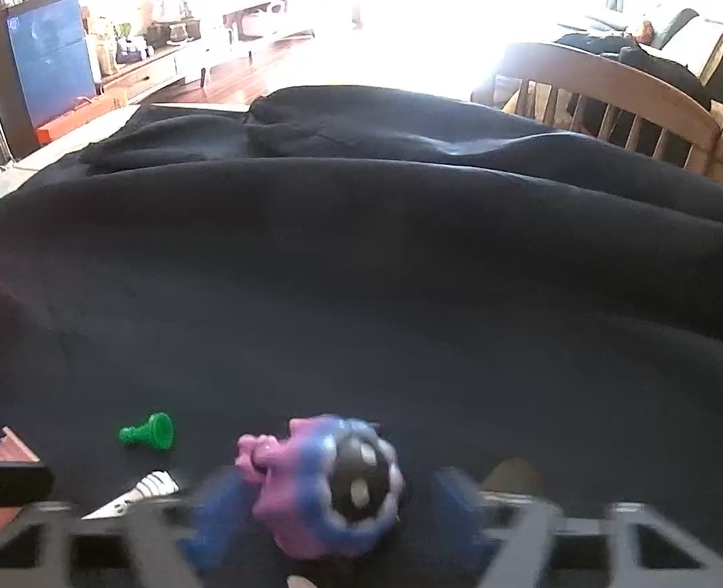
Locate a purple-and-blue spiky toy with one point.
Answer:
(332, 493)

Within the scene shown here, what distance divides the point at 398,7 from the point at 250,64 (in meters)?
1.604

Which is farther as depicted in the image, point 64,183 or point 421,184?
point 64,183

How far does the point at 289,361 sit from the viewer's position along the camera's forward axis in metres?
0.247

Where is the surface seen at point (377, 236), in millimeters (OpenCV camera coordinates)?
(9, -33, 292)

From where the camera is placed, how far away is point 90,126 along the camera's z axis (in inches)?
20.94

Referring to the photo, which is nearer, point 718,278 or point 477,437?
point 477,437

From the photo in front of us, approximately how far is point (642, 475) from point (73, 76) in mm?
2529

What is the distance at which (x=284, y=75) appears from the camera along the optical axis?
322.5 centimetres

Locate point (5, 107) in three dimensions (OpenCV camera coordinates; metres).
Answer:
(-1.543, -0.888, 1.729)

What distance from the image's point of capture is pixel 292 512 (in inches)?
5.30

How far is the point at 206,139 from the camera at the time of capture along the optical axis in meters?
0.445

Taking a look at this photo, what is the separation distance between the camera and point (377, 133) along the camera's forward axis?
369 millimetres

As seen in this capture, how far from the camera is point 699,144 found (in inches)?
26.59

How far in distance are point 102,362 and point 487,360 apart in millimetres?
202

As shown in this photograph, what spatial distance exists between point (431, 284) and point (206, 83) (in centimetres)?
319.3

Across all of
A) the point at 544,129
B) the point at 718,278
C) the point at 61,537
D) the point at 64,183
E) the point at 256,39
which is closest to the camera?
the point at 61,537

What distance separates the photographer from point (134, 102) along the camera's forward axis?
238.8 centimetres
